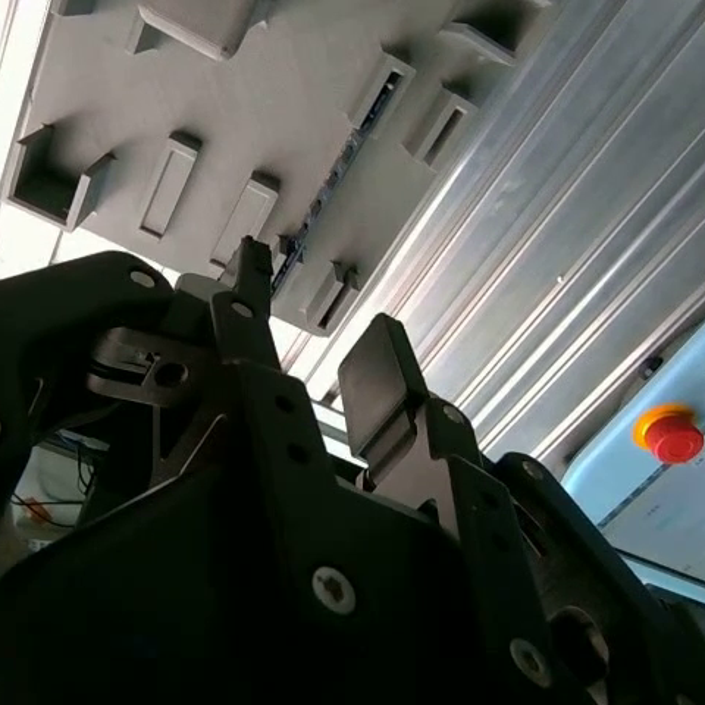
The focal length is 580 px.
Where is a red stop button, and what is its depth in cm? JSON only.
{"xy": [671, 432], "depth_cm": 34.5}
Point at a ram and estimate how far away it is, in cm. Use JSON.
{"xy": [322, 199], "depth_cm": 32.1}
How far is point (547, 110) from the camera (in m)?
0.301
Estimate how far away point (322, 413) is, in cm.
40.9
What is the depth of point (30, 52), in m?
0.292
